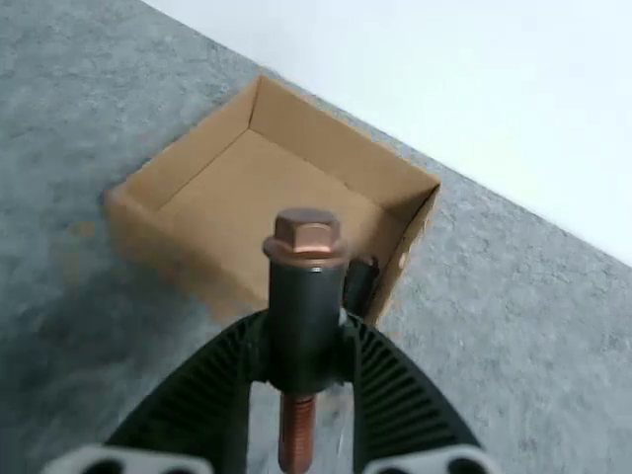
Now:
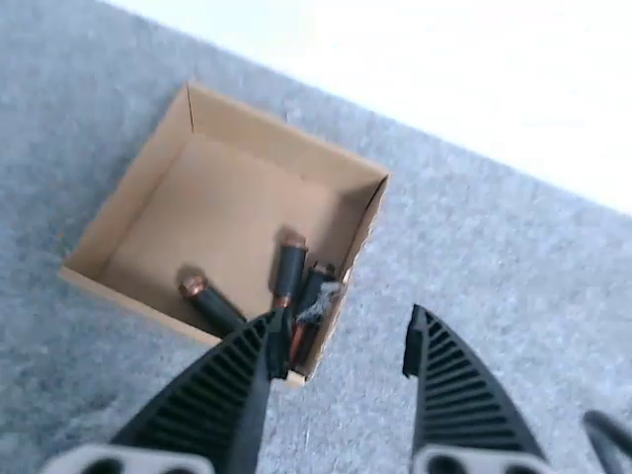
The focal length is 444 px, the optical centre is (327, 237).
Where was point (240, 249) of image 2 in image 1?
hidden
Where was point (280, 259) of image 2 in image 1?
hidden
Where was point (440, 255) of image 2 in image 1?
[480, 279]
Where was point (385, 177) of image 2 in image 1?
[436, 186]
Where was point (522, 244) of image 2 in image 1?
[558, 285]
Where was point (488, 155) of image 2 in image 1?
[520, 203]
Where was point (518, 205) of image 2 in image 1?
[551, 251]
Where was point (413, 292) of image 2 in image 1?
[453, 310]
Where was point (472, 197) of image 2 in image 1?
[507, 235]
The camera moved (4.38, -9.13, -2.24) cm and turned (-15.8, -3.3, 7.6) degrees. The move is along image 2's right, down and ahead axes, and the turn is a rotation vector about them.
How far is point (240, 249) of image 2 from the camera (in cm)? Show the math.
Match in image 1: hidden, so can't triangulate
Depth by eye ~ 32.3 cm
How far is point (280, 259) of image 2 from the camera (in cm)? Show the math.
Match in image 1: hidden, so can't triangulate
Depth by eye ~ 31.2 cm
